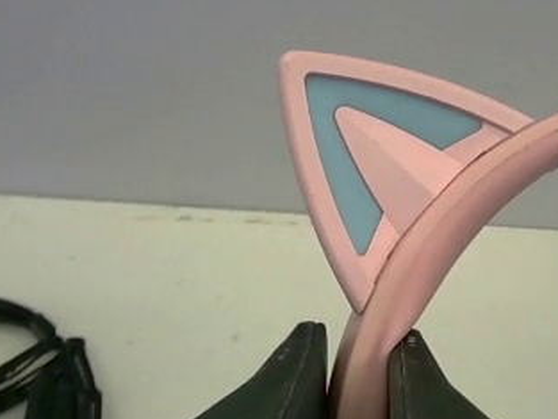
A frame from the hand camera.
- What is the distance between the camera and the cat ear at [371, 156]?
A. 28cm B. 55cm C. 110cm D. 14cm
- D. 14cm
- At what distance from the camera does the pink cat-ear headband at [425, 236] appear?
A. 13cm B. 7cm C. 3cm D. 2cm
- A. 13cm
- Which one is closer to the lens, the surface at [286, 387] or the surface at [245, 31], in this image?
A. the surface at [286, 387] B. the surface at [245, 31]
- A. the surface at [286, 387]
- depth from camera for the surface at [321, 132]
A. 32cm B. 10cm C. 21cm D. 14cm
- D. 14cm
